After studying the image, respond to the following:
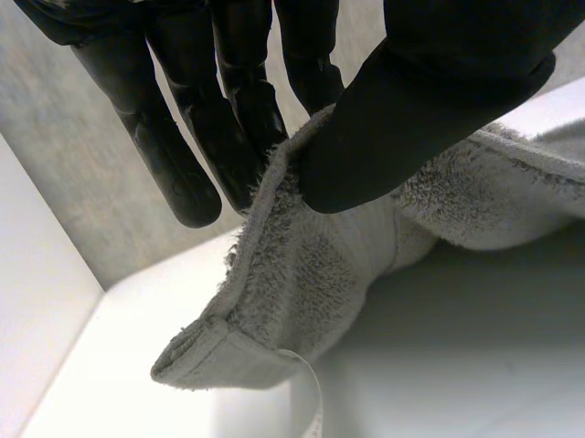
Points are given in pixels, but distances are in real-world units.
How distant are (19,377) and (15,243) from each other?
192 mm

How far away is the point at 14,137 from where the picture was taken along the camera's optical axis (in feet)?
1.88

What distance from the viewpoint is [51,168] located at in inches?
23.54

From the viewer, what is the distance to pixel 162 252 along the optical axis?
0.68 meters

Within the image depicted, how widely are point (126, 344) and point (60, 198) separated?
31.3 cm

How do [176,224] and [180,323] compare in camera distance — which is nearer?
[180,323]

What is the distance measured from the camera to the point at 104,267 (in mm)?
663

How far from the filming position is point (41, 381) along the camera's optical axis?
1.428ft

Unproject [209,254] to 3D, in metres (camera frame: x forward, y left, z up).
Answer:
(0.631, 0.147, -0.057)

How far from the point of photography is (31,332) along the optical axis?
456 mm

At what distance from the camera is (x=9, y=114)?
1.848ft

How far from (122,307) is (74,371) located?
0.13 metres

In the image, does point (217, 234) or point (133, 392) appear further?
point (217, 234)

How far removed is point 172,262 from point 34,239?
21.4cm

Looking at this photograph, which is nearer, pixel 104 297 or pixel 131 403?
pixel 131 403

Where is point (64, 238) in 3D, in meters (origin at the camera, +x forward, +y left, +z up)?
(0.618, 0.398, -0.029)

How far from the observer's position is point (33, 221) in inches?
22.05

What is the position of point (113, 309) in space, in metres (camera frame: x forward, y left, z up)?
(0.569, 0.286, -0.140)

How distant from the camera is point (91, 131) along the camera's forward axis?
59.6cm

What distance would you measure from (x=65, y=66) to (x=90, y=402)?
49.9cm

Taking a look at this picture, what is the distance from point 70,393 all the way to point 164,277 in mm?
227
